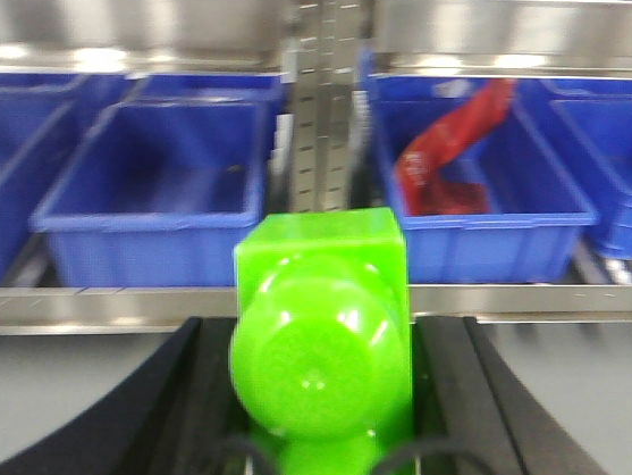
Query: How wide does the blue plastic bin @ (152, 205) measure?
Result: 39.1cm
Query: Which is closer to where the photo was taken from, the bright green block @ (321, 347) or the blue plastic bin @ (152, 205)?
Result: the bright green block
